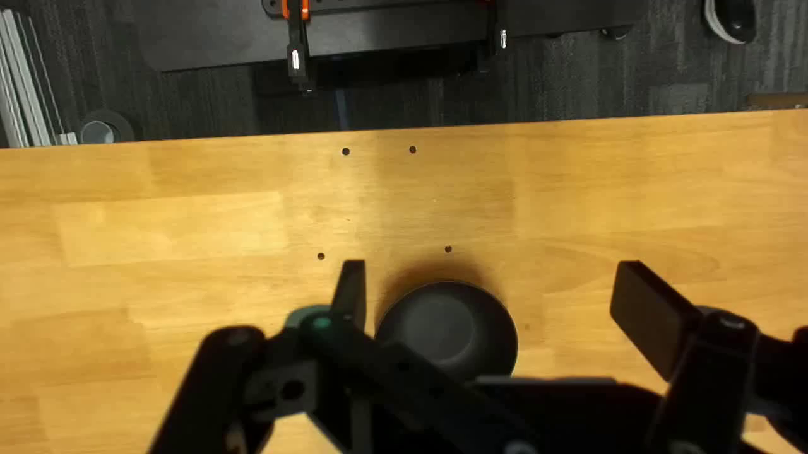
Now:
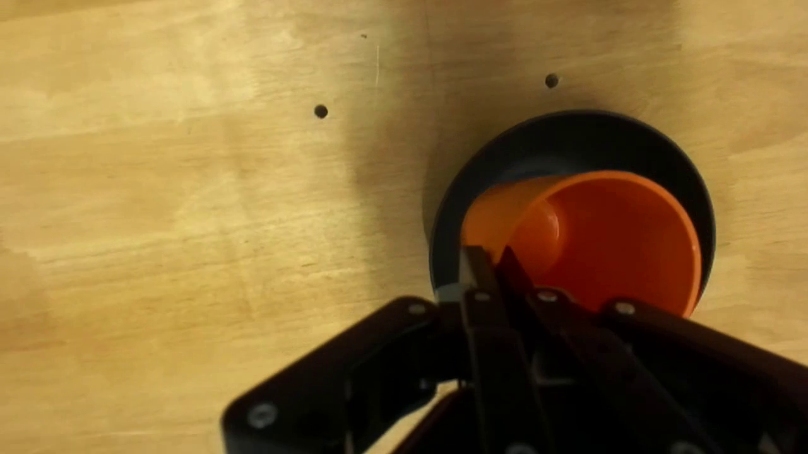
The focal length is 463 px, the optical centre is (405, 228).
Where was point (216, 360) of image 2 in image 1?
hidden
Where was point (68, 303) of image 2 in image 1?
[161, 353]
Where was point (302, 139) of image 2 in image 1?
[309, 270]
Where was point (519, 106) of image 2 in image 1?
[430, 261]
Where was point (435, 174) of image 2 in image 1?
[382, 293]
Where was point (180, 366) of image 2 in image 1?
hidden
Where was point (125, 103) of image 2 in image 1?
[212, 245]
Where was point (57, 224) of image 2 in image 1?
[162, 307]
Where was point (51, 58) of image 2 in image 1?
[173, 218]
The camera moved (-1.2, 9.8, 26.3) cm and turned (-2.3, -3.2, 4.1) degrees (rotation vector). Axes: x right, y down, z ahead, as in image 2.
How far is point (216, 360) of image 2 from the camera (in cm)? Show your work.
In image 1: hidden, so can't triangulate
Estimated depth ≈ 35.5 cm
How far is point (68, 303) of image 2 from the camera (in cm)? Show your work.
In image 1: (161, 353)
Lens distortion: small
Corrected for the turn = (161, 353) rotated by (2.3, 3.2, -4.1) degrees = (204, 346)
Disparity in x = 204 − 68 = 136 px
Pixels from centre = 204 − 405 = -201 px
Depth = (focal length × move right − pixels from centre × move ahead) ÷ disparity = (463 × (-1.2) − (-201) × 26.3) ÷ 136 = (-555.6 − (-5286.3)) ÷ 136 = 4730.7 ÷ 136 = 34.8 cm
